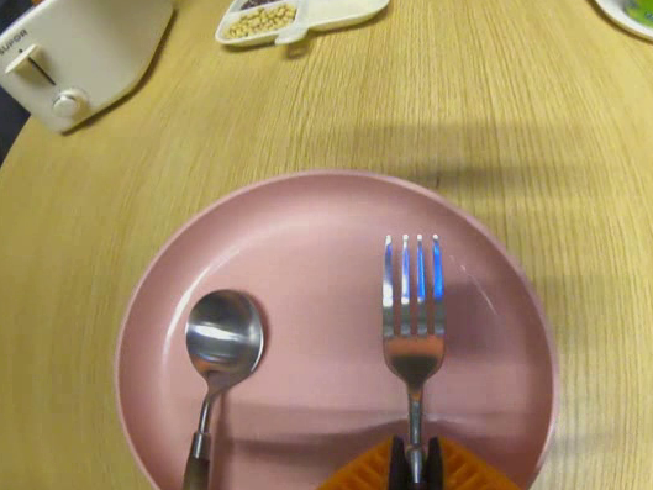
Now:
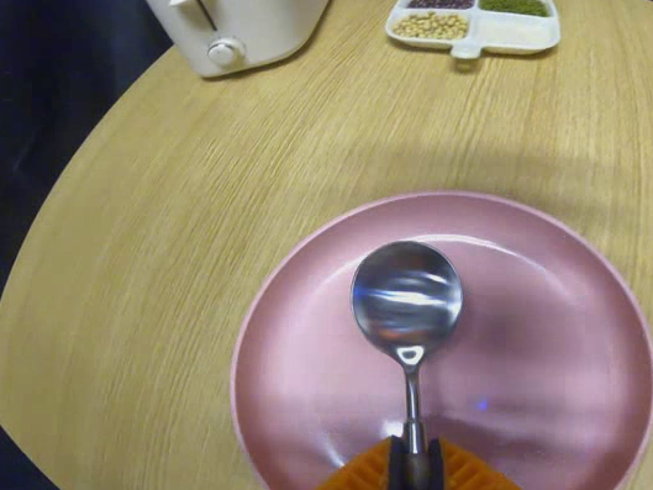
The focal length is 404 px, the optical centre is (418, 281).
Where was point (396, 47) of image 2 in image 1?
[229, 52]
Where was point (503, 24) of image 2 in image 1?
[331, 0]
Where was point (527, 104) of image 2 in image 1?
[362, 70]
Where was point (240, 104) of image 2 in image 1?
[94, 149]
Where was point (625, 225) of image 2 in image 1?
[484, 162]
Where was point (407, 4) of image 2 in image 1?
[240, 7]
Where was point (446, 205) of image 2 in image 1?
[281, 193]
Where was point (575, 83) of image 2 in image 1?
[412, 37]
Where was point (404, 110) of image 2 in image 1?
[237, 110]
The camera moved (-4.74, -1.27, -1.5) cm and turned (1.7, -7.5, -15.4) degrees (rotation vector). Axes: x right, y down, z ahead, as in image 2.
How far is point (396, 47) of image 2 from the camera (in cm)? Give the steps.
Match in image 1: (229, 52)
Lens distortion: too large to triangulate
Estimated depth ≈ 32.6 cm
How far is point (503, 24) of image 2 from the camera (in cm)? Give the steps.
Match in image 1: (331, 0)
Lens distortion: too large to triangulate
Estimated depth ≈ 30.5 cm
